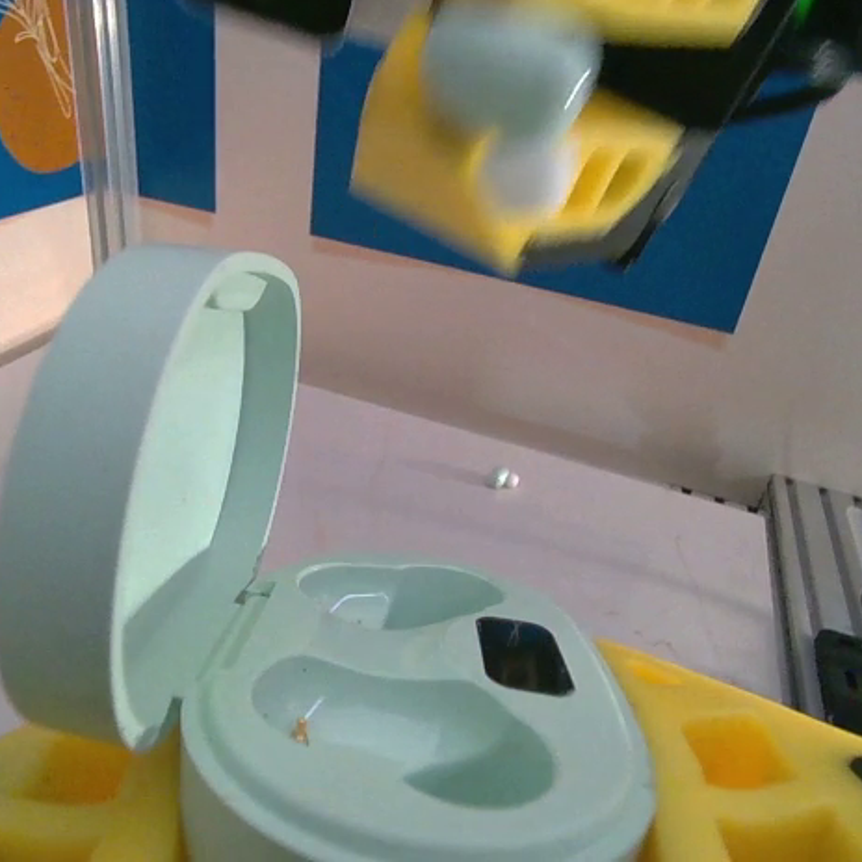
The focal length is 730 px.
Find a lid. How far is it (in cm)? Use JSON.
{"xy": [116, 541], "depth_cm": 5.9}
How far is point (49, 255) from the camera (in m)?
0.755
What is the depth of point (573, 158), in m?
0.101
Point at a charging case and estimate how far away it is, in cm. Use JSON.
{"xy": [368, 708], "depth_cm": 7.5}
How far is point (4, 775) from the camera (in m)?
0.067
